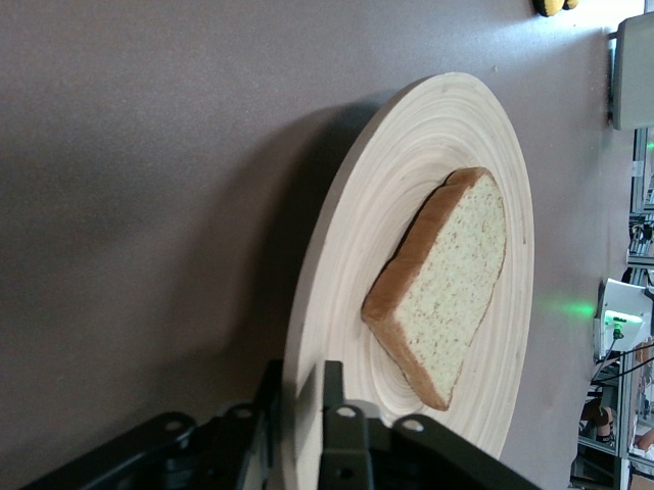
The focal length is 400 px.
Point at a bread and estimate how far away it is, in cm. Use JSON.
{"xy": [425, 305], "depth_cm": 21.9}
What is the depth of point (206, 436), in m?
0.114
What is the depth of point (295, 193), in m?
0.193
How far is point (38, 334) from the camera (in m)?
0.117
